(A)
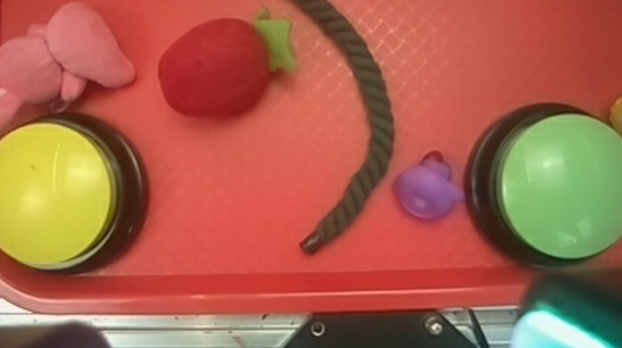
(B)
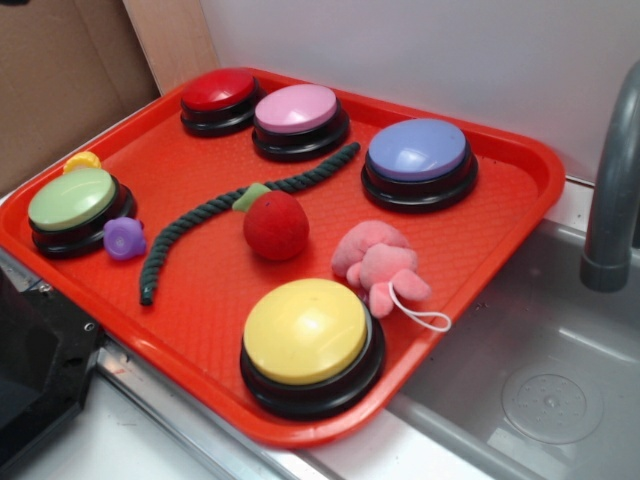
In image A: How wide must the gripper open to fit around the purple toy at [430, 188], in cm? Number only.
3.0
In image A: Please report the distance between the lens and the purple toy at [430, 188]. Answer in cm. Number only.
26.0
